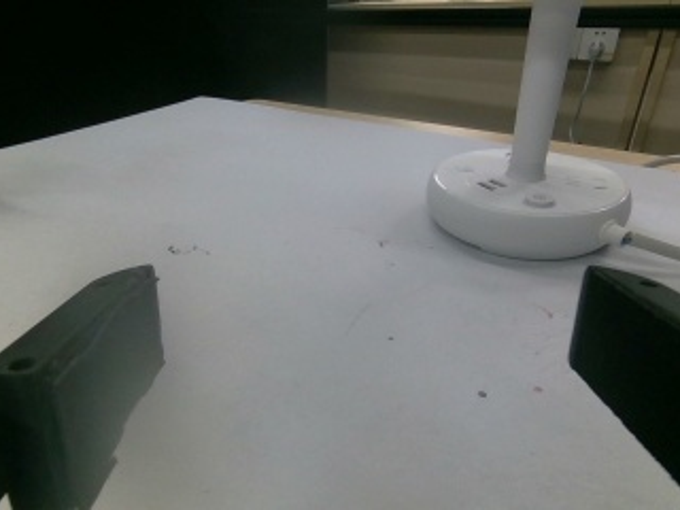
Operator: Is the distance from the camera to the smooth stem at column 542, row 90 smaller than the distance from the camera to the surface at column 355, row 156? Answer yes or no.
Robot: yes
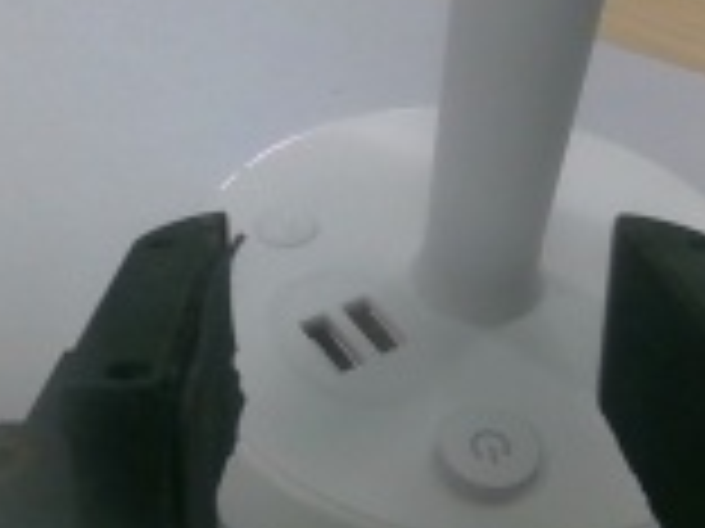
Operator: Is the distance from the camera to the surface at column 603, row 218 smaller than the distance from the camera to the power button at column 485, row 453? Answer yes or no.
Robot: no
